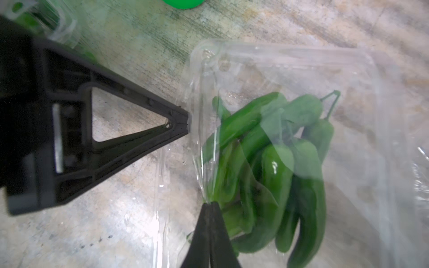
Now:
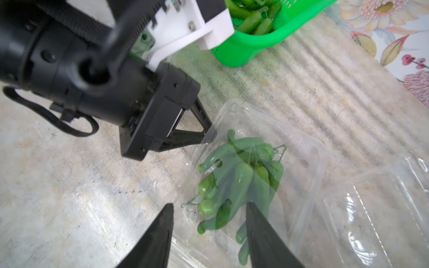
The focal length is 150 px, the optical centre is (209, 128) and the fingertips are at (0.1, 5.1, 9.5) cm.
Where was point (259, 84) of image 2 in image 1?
[241, 19]
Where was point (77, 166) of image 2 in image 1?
[14, 232]
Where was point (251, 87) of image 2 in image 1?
[229, 29]
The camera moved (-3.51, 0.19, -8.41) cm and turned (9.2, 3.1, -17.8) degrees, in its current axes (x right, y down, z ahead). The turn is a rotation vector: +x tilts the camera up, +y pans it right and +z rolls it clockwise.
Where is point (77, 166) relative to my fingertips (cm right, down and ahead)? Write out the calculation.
Match in image 1: (14, 232)
Lens distortion: small
Without the rotation = (14, 232) rotated by (-9.2, -3.1, 17.8) degrees = (-65, 200)
Parallax in x = -65 − 77 = -142 px
Pixels from centre = -65 − 209 = -274 px
Depth = (focal length × move right − pixels from centre × move ahead) / parallax = (150 × (-3.51) − (-274) × (-8.41)) / (-142) = (-526.5 − 2304.34) / (-142) = -2830.84 / (-142) = 19.9 cm
Right of the camera ≈ -17.5 cm
Down from the camera ≈ 4.8 cm
From the fingertips = (right, down, depth) − fingertips = (-17.5, 4.8, 19.9) − (0.1, 5.1, 9.5) = (-17.6, -0.3, 10.4) cm
Between the fingers? no
